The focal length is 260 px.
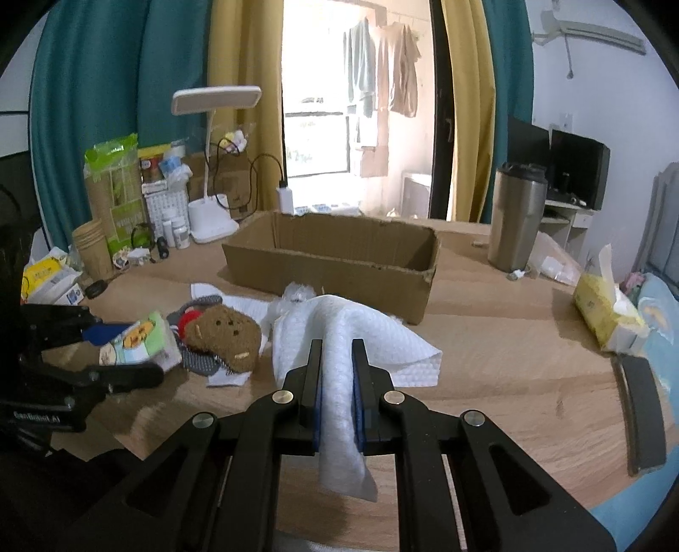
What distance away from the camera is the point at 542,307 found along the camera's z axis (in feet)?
0.894

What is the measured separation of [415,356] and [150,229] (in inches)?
22.88

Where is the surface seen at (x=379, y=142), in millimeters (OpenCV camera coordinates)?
(437, -1348, 2345)

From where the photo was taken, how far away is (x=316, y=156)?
2331mm

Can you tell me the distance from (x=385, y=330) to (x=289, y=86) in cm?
236.4

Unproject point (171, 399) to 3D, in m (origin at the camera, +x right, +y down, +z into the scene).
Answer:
(-0.152, 0.113, 0.187)

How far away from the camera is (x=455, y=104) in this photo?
2.507 feet

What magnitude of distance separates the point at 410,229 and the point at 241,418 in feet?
1.046

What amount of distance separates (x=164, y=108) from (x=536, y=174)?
0.891m

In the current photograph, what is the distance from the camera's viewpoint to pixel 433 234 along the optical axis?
328 millimetres

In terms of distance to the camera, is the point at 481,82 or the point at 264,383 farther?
the point at 481,82

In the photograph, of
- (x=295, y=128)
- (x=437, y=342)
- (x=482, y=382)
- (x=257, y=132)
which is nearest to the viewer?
(x=482, y=382)

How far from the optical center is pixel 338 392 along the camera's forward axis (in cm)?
8.3

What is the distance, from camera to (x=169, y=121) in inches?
21.70

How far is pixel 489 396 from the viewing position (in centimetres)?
18.2

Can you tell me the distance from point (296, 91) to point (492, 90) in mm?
1711

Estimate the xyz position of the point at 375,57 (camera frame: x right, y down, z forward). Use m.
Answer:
(0.279, -1.529, 1.332)

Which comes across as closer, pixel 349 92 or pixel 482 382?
pixel 482 382

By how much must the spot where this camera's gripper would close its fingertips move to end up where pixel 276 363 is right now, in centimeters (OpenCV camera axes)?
(-3.2, 0.9, 0.2)

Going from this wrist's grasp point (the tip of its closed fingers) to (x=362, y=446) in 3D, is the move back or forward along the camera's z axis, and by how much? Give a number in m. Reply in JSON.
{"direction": "back", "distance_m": 0.062}

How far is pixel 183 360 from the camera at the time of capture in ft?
0.721

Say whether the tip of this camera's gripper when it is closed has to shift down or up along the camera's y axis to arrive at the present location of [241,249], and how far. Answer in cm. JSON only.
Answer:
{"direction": "up", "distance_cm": 7.0}

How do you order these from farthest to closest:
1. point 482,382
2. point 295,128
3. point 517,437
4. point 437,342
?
point 295,128, point 437,342, point 482,382, point 517,437

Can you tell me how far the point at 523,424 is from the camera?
149mm

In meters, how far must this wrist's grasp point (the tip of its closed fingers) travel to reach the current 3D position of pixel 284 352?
0.029

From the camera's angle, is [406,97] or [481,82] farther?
[406,97]

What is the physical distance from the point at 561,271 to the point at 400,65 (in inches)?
65.95
